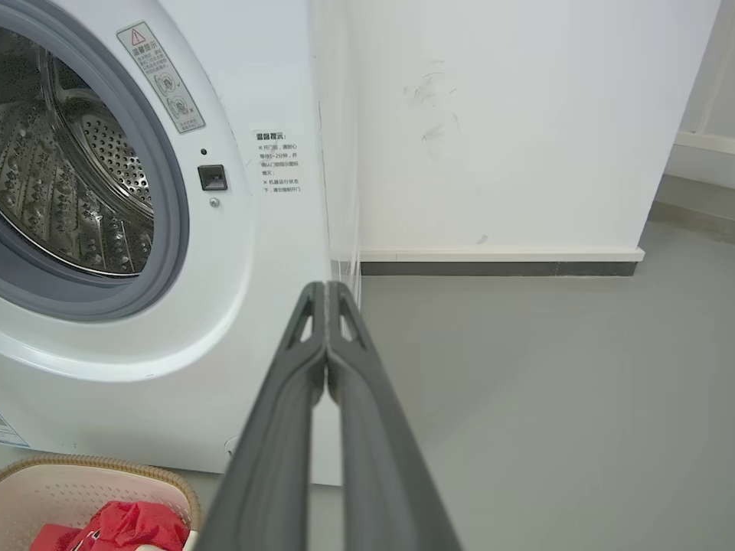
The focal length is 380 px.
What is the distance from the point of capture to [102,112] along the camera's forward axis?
2.100 feet

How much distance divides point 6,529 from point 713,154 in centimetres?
191.7

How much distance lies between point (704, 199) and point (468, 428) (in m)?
1.150

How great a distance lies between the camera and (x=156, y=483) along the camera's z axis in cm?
42.9

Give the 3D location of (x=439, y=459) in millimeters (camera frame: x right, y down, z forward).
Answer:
(111, 288, 608)

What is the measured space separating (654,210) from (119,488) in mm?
1535

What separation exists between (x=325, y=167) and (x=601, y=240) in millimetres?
896

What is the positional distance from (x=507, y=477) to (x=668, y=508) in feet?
0.676

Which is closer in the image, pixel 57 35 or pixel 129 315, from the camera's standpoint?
pixel 57 35

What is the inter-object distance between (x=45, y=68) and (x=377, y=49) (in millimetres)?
618

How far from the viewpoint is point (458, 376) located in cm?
75.4

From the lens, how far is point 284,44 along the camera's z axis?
24.3 cm

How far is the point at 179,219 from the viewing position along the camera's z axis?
0.335 m

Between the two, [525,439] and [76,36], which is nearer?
[76,36]

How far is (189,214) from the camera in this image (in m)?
0.337

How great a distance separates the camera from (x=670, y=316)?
877 millimetres

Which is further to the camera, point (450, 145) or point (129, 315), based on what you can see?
point (450, 145)

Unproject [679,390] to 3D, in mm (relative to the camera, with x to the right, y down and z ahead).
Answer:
(544, 202, 711)

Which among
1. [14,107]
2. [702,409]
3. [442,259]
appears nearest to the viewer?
[14,107]

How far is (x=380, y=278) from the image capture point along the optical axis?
105.4 cm

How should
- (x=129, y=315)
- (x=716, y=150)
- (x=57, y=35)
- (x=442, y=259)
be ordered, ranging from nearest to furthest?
(x=57, y=35) < (x=129, y=315) < (x=442, y=259) < (x=716, y=150)

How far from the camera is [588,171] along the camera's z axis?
0.889m

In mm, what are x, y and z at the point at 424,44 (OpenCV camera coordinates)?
(114, -468, 770)
